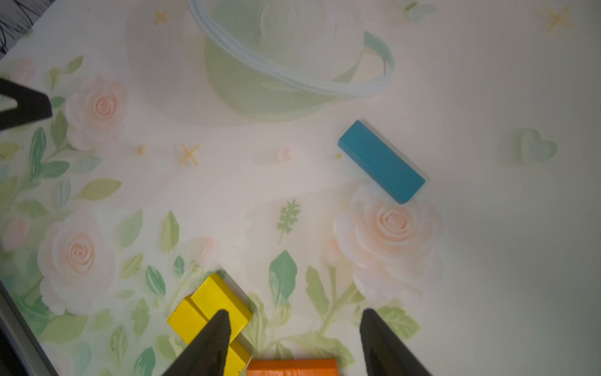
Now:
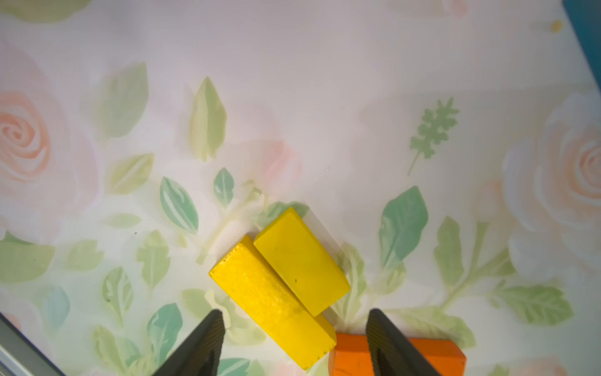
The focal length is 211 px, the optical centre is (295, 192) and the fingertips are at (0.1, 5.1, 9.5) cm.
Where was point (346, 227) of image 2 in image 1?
[249, 282]
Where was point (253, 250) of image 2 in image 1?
[190, 302]
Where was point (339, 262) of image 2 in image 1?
[248, 305]
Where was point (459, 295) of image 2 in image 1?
[331, 320]
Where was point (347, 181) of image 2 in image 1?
[246, 253]
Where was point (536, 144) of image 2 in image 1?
[349, 215]
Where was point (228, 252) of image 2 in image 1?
[178, 305]
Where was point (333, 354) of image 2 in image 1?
[245, 372]
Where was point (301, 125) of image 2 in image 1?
[218, 225]
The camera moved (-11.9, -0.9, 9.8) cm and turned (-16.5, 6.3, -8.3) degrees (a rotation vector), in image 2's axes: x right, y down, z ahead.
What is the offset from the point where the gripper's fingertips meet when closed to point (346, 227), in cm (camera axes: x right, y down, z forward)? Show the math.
Same point in image 1: (249, 282)
Lens distortion: small
Without the rotation = (249, 282) rotated by (16.5, -6.3, 8.3) degrees = (220, 210)
Shift in x = 220 - 346 = -126 px
Pixels from centre = 220 - 295 = -75 px
Depth = (focal length × move right - pixels from centre × move ahead) / shift = (211 × (-11.9) - (-75) × 9.8) / (-126) = (-2510.9 - (-735)) / (-126) = -1775.9 / (-126) = 14.1 cm
Right of the camera = (x - centre x) × depth / focal length = (346 - 295) × 14.1 / 211 = 3.4 cm
Down from the camera = (y - centre y) × depth / focal length = (227 - 192) × 14.1 / 211 = 2.3 cm
From the fingertips = (right, down, depth) - fingertips = (3.4, 2.3, 14.1) - (0.1, 5.1, 9.5) = (3.3, -2.8, 4.6) cm
Would the fingertips close on that exact spot? no
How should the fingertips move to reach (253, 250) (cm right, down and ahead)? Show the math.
Same point in image 1: (190, 302)
Lens distortion: small
Without the rotation = (190, 302) rotated by (16.5, -6.3, 8.3) degrees = (160, 221)
Shift in x = 160 - 253 = -93 px
Pixels from centre = 160 - 295 = -135 px
Depth = (focal length × move right - pixels from centre × move ahead) / shift = (211 × (-11.9) - (-135) × 9.8) / (-93) = (-2510.9 - (-1323)) / (-93) = -1187.9 / (-93) = 12.8 cm
Right of the camera ≈ -2.6 cm
Down from the camera ≈ 3.3 cm
From the fingertips = (right, down, depth) - fingertips = (-2.6, 3.3, 12.8) - (0.1, 5.1, 9.5) = (-2.7, -1.8, 3.3) cm
Would the fingertips close on that exact spot? no
